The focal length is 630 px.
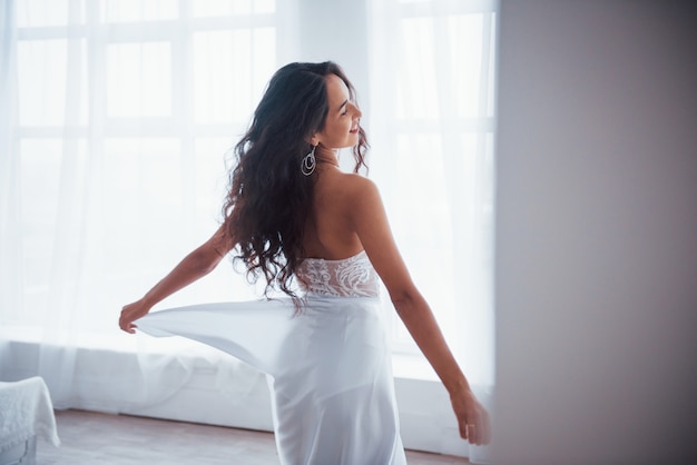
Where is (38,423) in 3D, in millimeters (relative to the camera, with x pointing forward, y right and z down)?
(2771, -1355, 835)

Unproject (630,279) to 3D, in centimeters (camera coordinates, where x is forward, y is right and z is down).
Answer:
(284, 127, 21)

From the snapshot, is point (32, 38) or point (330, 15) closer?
point (330, 15)

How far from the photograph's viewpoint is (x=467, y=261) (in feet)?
9.84

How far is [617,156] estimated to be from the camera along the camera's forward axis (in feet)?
9.30

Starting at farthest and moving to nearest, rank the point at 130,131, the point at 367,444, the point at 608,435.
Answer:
the point at 130,131
the point at 608,435
the point at 367,444

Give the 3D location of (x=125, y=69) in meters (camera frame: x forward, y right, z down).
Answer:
(3.74, -1.32, -0.96)

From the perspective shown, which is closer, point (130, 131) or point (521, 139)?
point (521, 139)

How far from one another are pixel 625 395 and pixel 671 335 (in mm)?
339

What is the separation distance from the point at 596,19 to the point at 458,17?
61cm

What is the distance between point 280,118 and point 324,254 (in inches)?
14.5

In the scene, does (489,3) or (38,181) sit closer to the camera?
(489,3)

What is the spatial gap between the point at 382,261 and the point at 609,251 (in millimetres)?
1795

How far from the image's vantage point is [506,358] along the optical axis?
3000mm

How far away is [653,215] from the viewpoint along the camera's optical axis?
2.80 metres

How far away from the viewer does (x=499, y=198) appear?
2.97 metres

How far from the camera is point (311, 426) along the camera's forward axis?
1563mm

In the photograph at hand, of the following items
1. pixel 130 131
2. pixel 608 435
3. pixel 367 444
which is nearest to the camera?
pixel 367 444

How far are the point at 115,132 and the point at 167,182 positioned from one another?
48cm

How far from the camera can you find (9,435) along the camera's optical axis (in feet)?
8.55

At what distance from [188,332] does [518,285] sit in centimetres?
167

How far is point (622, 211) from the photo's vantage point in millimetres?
2836

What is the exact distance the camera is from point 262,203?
1.64m
